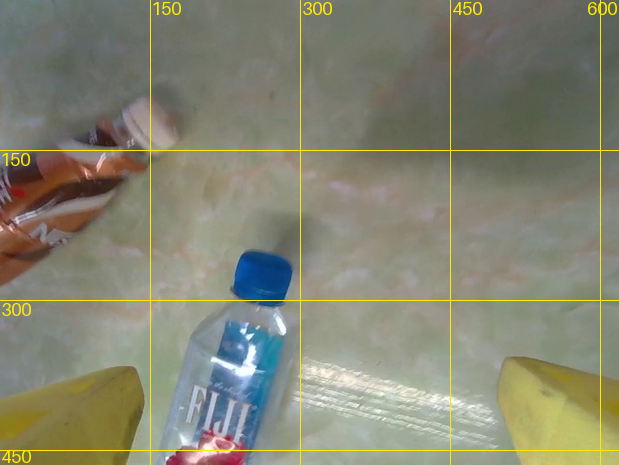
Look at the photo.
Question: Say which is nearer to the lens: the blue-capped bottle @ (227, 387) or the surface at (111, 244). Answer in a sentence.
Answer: When the blue-capped bottle @ (227, 387) and the surface at (111, 244) are compared by distance to the camera, the closer is the blue-capped bottle @ (227, 387).

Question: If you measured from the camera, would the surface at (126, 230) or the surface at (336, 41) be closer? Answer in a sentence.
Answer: For the surface at (126, 230) versus the surface at (336, 41), closer to the camera is the surface at (336, 41).

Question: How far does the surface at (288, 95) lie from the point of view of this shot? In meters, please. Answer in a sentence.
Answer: Along the camera's viewing axis, the surface at (288, 95) is 0.231 m out.

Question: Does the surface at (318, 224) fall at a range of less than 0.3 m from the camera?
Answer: Yes.

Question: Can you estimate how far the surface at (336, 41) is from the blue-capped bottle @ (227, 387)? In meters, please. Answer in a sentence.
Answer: Measured point to point, the blue-capped bottle @ (227, 387) and the surface at (336, 41) are 0.204 m apart.

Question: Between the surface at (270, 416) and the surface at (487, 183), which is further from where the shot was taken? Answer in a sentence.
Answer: Looking at the surface at (487, 183) and the surface at (270, 416), the one further back is the surface at (270, 416).

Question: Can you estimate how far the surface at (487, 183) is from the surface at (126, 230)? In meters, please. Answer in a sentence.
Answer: distance from the surface at (126, 230) to the surface at (487, 183) is roughly 0.234 m

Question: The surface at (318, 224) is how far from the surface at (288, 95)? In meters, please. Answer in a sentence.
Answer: The real-world distance between the surface at (288, 95) and the surface at (318, 224) is approximately 0.081 m.

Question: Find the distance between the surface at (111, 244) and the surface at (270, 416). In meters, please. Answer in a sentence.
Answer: In the real scene, the surface at (111, 244) and the surface at (270, 416) are separated by 0.160 m, point to point.

